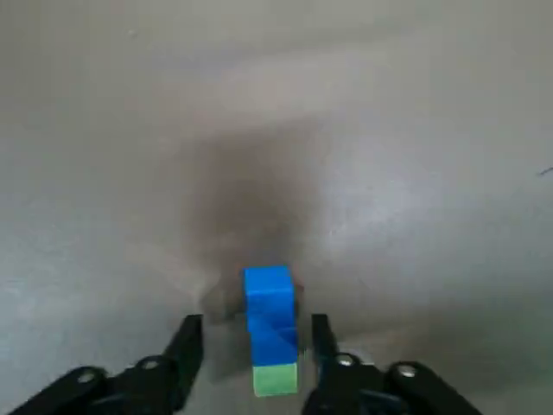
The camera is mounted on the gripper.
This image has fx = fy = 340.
> Calculate the tool-frame translation, excluding approach, that aligns the gripper with the green magnetic cube. I need it in millimeters.
Right 9 millimetres and down 16 millimetres
